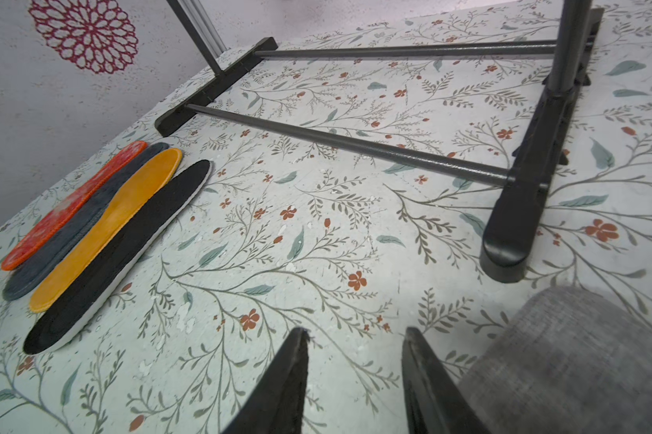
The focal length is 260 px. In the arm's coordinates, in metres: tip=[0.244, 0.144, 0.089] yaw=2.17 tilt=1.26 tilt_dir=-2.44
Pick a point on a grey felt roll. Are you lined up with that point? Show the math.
Grey felt roll: pixel (584, 354)
Spot straight below the gripper: (399, 391)
Error right in the image ≈ 0.087 m
Error up in the image ≈ 0.003 m
Image right, in the arm's axes = (cos(yaw), sin(yaw)) = (cos(2.17), sin(2.17)) = (-0.564, 0.826)
Image up, in the arm's axes = (-sin(yaw), cos(yaw)) = (-0.826, -0.564)
Move = error right × image right + error up × image up = 0.087 × (-0.564, 0.826) + 0.003 × (-0.826, -0.564) = (-0.052, 0.070) m
New position = tip + move = (0.244, 0.144) + (-0.052, 0.070) = (0.192, 0.214) m
Length of the move = √((-0.052)² + 0.070²) = 0.087 m
Lined up (within 0.02 m)? 0.087 ≥ 0.02, so no
